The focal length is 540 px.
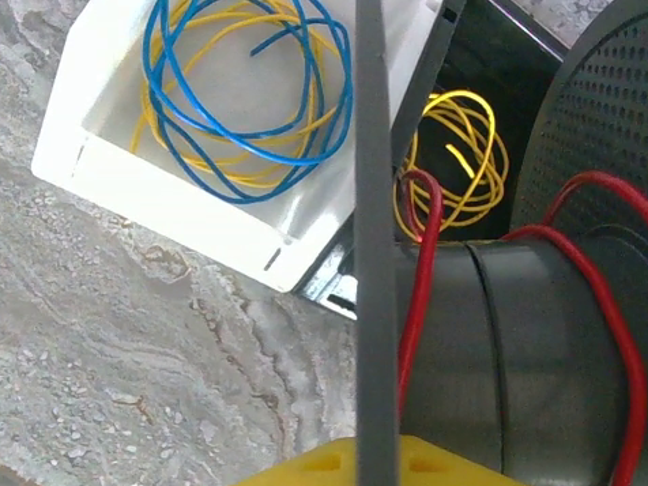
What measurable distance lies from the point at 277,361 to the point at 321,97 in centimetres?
14.4

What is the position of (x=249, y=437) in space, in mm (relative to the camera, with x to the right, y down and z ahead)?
(-37, 99, 270)

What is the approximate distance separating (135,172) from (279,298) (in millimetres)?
101

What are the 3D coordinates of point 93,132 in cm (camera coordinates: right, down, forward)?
(-10.0, -4.8, 24.2)

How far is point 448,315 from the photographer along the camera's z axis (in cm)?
11.5

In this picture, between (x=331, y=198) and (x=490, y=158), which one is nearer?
(x=331, y=198)

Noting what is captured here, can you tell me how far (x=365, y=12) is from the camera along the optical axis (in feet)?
0.250

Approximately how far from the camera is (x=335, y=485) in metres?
0.072

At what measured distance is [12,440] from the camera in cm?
23.4

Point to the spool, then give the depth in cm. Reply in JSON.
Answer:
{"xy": [535, 350], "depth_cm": 10.9}

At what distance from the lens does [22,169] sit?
0.253 metres

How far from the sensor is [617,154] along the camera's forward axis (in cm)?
13.5

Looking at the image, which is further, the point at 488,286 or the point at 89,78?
the point at 89,78

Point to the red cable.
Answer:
[429,253]

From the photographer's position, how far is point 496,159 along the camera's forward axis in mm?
345

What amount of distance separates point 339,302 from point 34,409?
0.143m

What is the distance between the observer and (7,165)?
0.823 feet

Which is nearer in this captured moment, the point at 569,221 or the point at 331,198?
the point at 569,221

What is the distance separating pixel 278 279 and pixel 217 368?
5.8cm
